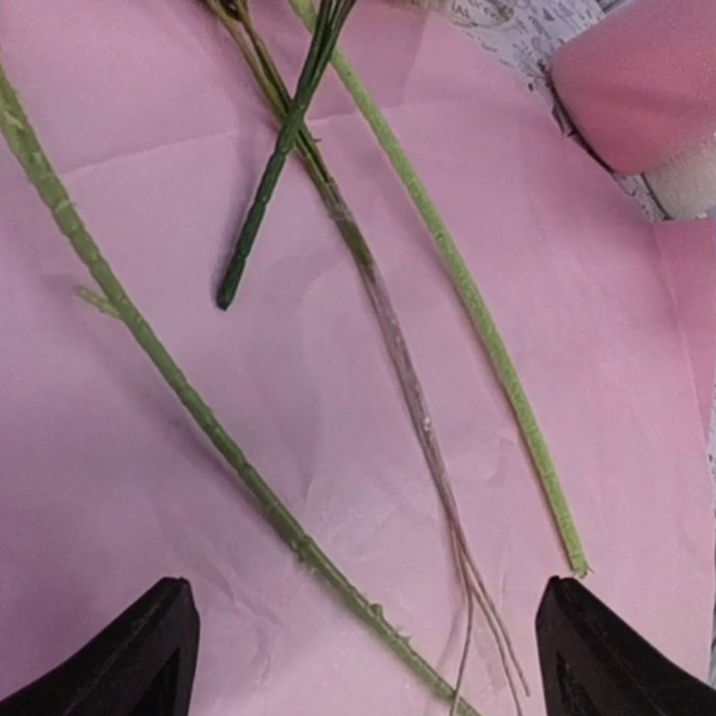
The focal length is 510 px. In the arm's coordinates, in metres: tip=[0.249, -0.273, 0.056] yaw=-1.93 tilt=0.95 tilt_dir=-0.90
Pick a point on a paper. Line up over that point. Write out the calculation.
Paper: at (58, 484)
Going straight down, the gripper lands at: (268, 581)
Offset right in the picture: about -0.058 m
Offset up in the picture: about 0.022 m
Picture right, in the arm's axes = (cos(yaw), sin(yaw)) = (cos(-1.93), sin(-1.93)) = (-0.352, -0.936)
Picture up, in the arm's axes = (-sin(yaw), cos(yaw)) = (0.936, -0.352)
Move = offset right * picture right + offset up * picture up = -0.058 * (-0.352, -0.936) + 0.022 * (0.936, -0.352) = (0.041, 0.047) m
New position = tip + move = (0.249, -0.273) + (0.041, 0.047) = (0.290, -0.226) m
Length of the move = sqrt(0.041^2 + 0.047^2) = 0.062 m
Lined up already (within 0.02 m)? 0.062 >= 0.02, so no
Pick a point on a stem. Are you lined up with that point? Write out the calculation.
Stem: at (469, 294)
Going straight down, the gripper lands at: (268, 581)
Offset right in the picture: about 0.077 m
Offset up in the picture: about 0.103 m
Picture right, in the arm's axes = (cos(yaw), sin(yaw)) = (cos(-1.93), sin(-1.93)) = (-0.352, -0.936)
Picture up, in the arm's axes = (-sin(yaw), cos(yaw)) = (0.936, -0.352)
Move = offset right * picture right + offset up * picture up = 0.077 * (-0.352, -0.936) + 0.103 * (0.936, -0.352) = (0.069, -0.108) m
New position = tip + move = (0.249, -0.273) + (0.069, -0.108) = (0.318, -0.381) m
Length of the move = sqrt(0.069^2 + (-0.108)^2) = 0.128 m
Lined up (within 0.02 m)? 0.128 >= 0.02, so no
